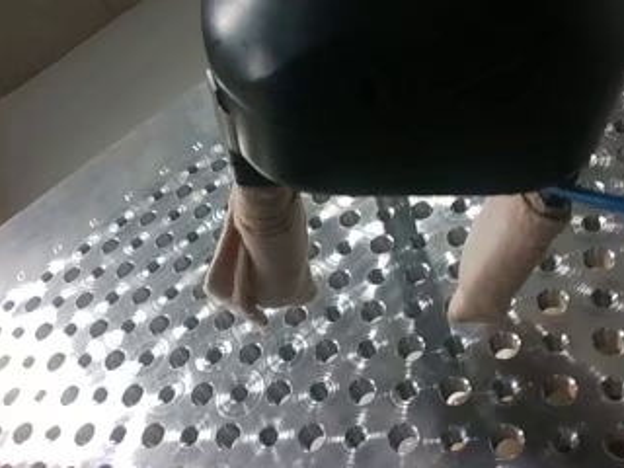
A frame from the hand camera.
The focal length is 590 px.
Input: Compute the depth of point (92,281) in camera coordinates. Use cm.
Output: 26.0 cm
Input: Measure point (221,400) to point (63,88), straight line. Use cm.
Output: 213.6 cm
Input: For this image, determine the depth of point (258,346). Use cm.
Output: 20.5 cm
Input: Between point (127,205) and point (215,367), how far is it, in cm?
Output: 11.3 cm
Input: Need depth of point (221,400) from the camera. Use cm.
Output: 19.6 cm
